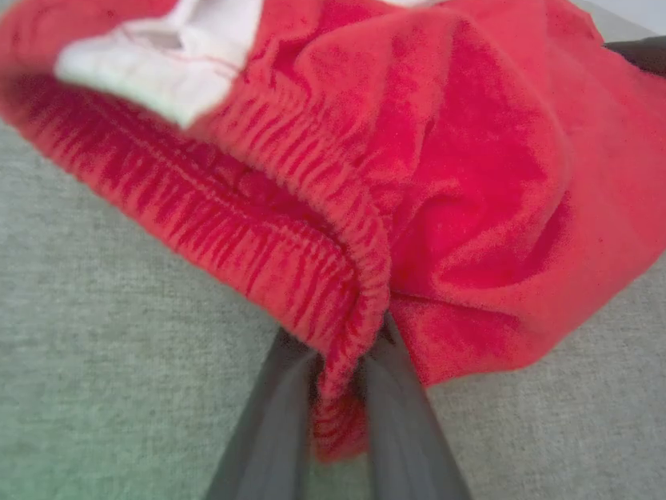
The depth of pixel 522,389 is 4.3 inches.
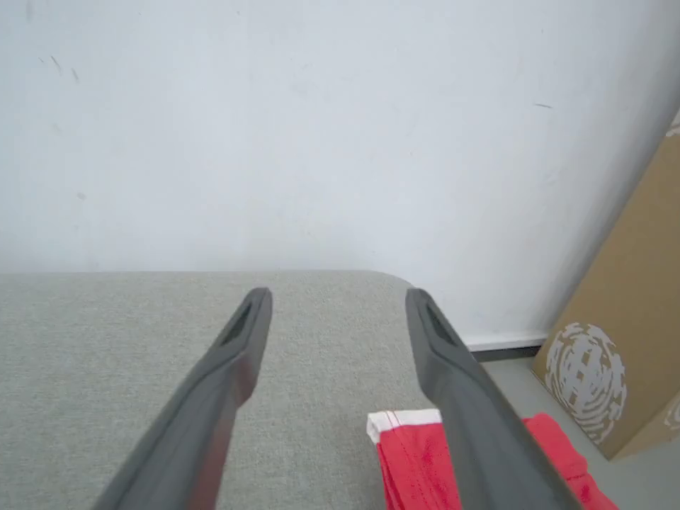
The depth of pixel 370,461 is 9.7 inches.
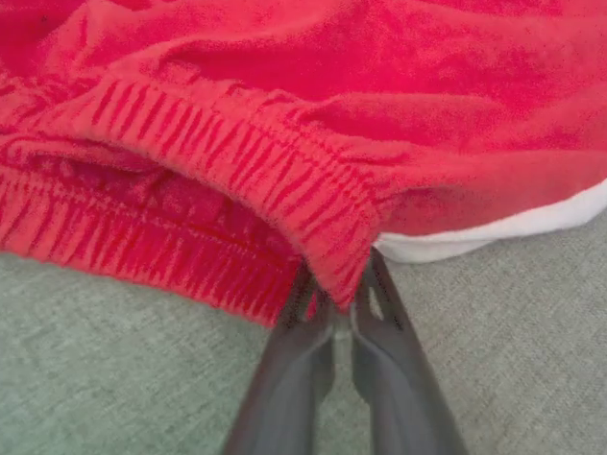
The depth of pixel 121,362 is 4.4 inches.
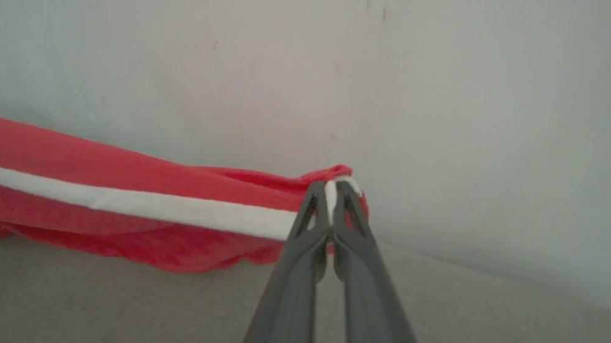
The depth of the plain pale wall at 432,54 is 10.1 inches.
